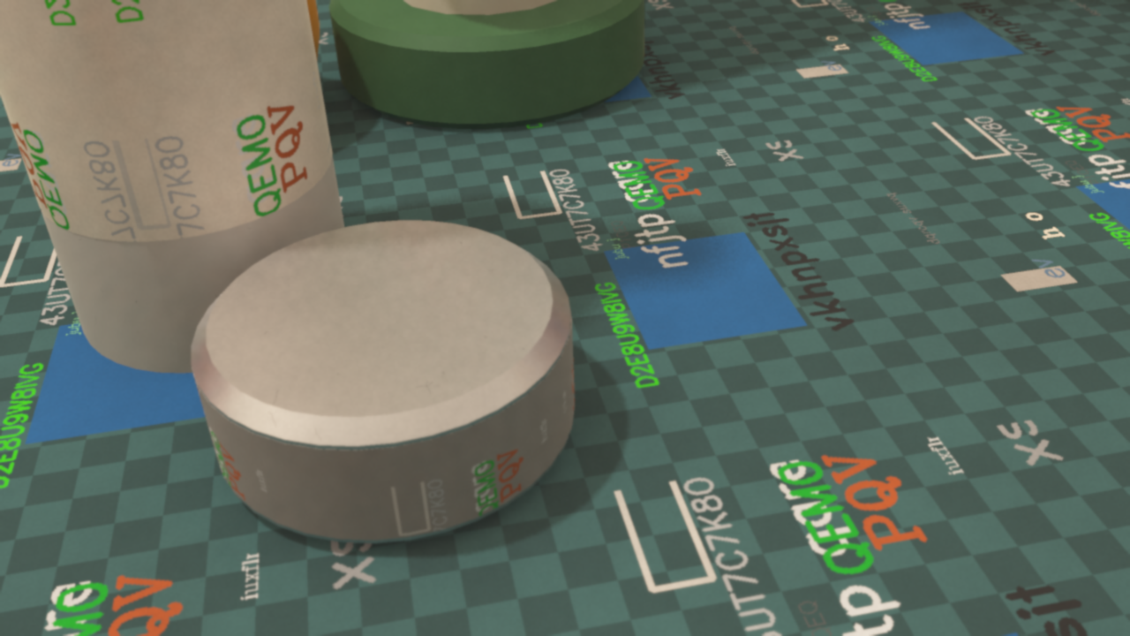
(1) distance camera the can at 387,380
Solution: 22.5cm.
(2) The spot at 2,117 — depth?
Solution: 42.5cm.
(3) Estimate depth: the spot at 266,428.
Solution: 21.9cm.
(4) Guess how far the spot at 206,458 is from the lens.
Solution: 25.9cm.
